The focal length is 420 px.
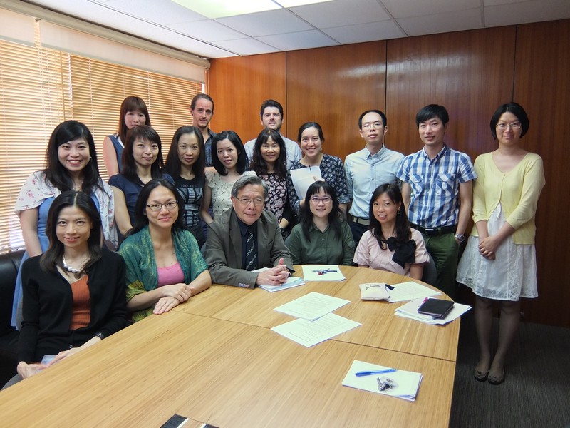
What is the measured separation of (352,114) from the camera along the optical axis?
14.2 ft

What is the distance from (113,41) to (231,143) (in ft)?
6.15

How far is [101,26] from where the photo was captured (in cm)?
374

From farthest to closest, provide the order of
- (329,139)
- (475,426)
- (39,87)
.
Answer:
1. (329,139)
2. (39,87)
3. (475,426)

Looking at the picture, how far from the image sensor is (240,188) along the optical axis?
2412 millimetres

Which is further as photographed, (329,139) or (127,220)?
(329,139)

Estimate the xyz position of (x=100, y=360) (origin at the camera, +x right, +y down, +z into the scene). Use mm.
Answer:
(-650, 515, 1467)

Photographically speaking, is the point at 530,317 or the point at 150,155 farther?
the point at 530,317

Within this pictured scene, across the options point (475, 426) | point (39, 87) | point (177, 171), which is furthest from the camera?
point (39, 87)

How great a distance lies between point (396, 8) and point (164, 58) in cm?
256

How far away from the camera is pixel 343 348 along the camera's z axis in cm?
154

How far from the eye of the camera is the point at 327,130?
4480mm

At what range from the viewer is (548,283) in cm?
375

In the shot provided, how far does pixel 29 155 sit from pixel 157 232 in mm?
1934

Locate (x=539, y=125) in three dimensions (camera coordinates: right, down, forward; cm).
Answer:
(222, -77, 364)

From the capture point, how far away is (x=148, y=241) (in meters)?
2.14

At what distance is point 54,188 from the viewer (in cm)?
227

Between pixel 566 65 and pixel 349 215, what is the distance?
7.21ft

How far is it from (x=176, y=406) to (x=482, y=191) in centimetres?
243

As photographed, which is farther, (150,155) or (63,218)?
(150,155)

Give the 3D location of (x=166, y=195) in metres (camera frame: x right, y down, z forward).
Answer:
(-0.61, -0.10, 2.14)

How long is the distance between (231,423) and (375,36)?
3734mm

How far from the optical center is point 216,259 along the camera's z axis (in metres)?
2.37
